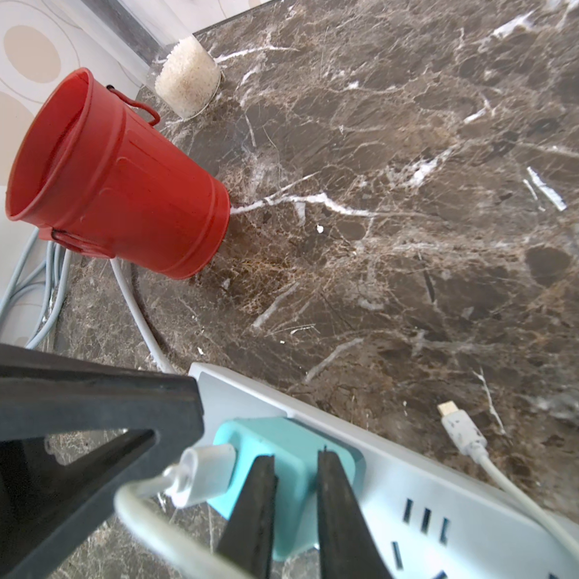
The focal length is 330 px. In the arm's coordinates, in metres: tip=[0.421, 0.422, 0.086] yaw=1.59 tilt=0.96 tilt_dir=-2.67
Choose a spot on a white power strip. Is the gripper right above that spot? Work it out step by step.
White power strip: pixel (449, 529)
Going straight down, the gripper lands at: (298, 471)
Gap right in the picture ≈ 0.031 m
Gap up in the picture ≈ -0.019 m
Picture right, in the arm's axes = (cos(yaw), sin(yaw)) = (cos(1.59), sin(1.59)) = (-0.019, 1.000)
Picture up, in the arm's axes = (-sin(yaw), cos(yaw)) = (-1.000, -0.019)
Move = gap right * picture right + gap up * picture up = 0.031 * (-0.019, 1.000) + (-0.019) * (-1.000, -0.019) = (0.018, 0.031) m
New position = tip + move = (0.421, 0.422) + (0.018, 0.031) = (0.439, 0.453) m
Distance to move = sqrt(0.018^2 + 0.031^2) = 0.036 m
Lined up (within 0.02 m)? 0.036 >= 0.02, so no
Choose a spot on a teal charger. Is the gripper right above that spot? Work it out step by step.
Teal charger: pixel (280, 438)
Going straight down, the gripper lands at: (298, 471)
Gap right in the picture ≈ -0.012 m
Gap up in the picture ≈ 0.008 m
Picture right, in the arm's axes = (cos(yaw), sin(yaw)) = (cos(1.59), sin(1.59)) = (-0.019, 1.000)
Picture up, in the arm's axes = (-sin(yaw), cos(yaw)) = (-1.000, -0.019)
Move = gap right * picture right + gap up * picture up = -0.012 * (-0.019, 1.000) + 0.008 * (-1.000, -0.019) = (-0.008, -0.012) m
New position = tip + move = (0.421, 0.422) + (-0.008, -0.012) = (0.413, 0.410) m
Distance to move = sqrt((-0.008)^2 + (-0.012)^2) = 0.014 m
Lined up (within 0.02 m)? 0.014 < 0.02, so yes
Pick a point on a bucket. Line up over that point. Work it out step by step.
Bucket: pixel (111, 190)
Going straight down, the gripper lands at: (298, 471)
Gap right in the picture ≈ -0.126 m
Gap up in the picture ≈ 0.131 m
Picture right, in the arm's axes = (cos(yaw), sin(yaw)) = (cos(1.59), sin(1.59)) = (-0.019, 1.000)
Picture up, in the arm's axes = (-sin(yaw), cos(yaw)) = (-1.000, -0.019)
Move = gap right * picture right + gap up * picture up = -0.126 * (-0.019, 1.000) + 0.131 * (-1.000, -0.019) = (-0.129, -0.128) m
New position = tip + move = (0.421, 0.422) + (-0.129, -0.128) = (0.292, 0.294) m
Distance to move = sqrt((-0.129)^2 + (-0.128)^2) = 0.182 m
Lined up before moving (within 0.02 m)? 0.182 >= 0.02, so no
